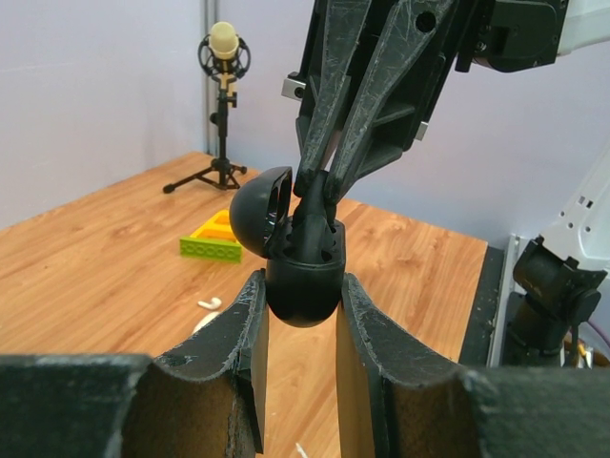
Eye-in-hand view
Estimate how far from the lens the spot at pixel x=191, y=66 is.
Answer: approx. 0.922 m
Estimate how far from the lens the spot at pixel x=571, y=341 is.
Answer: approx. 0.540 m
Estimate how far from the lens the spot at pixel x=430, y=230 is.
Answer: approx. 0.799 m
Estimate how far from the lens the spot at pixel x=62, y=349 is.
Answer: approx. 0.470 m
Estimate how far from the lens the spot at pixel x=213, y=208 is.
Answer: approx. 0.786 m
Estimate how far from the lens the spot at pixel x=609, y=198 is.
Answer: approx. 0.426 m
